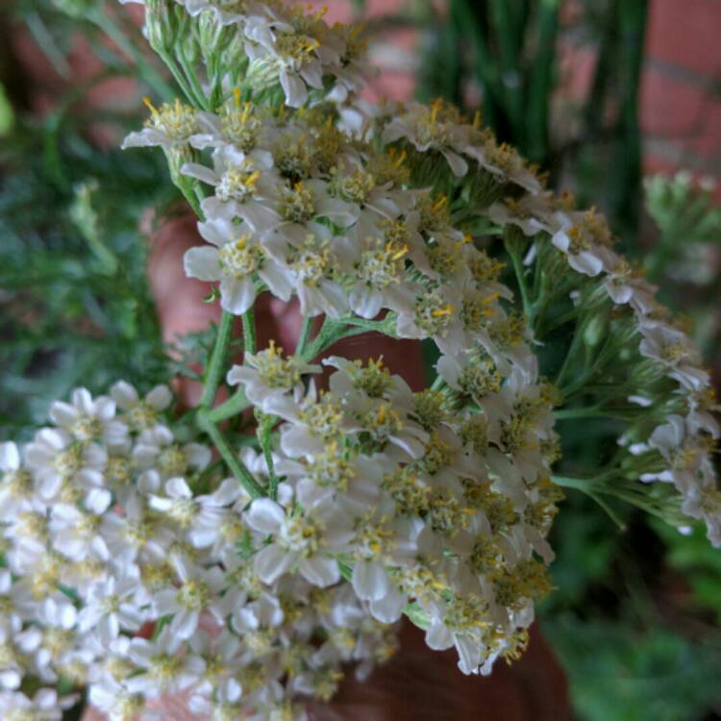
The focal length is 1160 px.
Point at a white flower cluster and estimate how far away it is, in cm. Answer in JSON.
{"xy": [413, 495], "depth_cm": 9.3}
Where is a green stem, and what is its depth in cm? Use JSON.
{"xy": [216, 360], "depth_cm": 11.2}
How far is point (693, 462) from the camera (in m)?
0.112
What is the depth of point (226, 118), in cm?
10.2
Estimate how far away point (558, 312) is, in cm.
11.6
